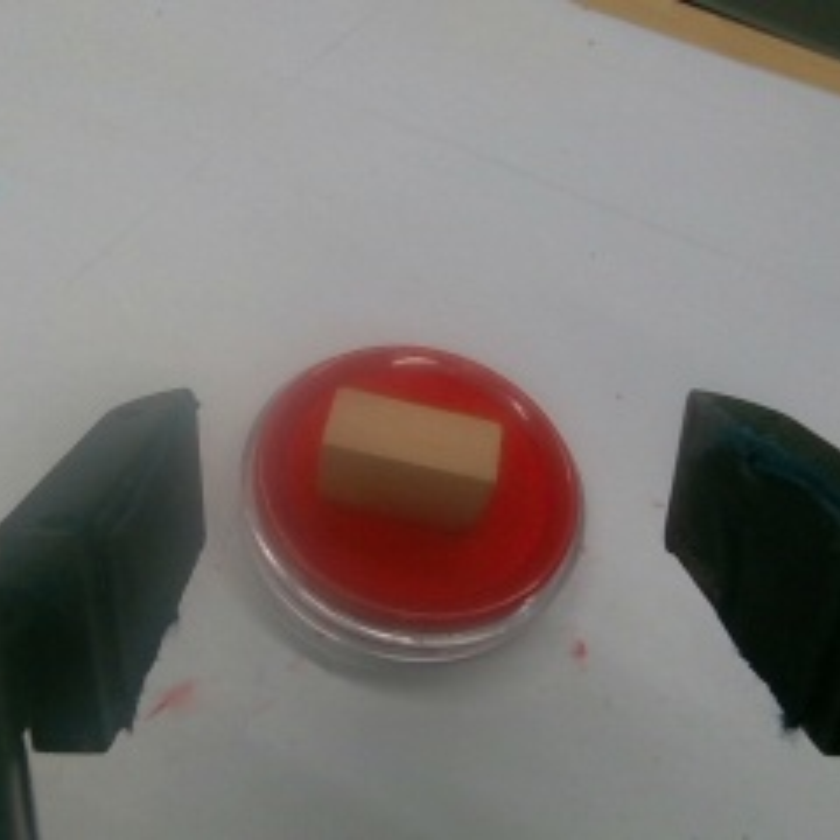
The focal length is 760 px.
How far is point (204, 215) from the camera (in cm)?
23.9
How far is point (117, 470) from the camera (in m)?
0.08
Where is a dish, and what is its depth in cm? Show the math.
Pixel: (407, 568)
Opposite edges: (253, 504), (579, 504)
Apparent size = 579 - 253 = 326 px
Real size ~ 7.4 cm
Depth = focal length * real size / apparent size = 760 * 7.4 / 326 = 17.3 cm
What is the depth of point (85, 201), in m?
0.23
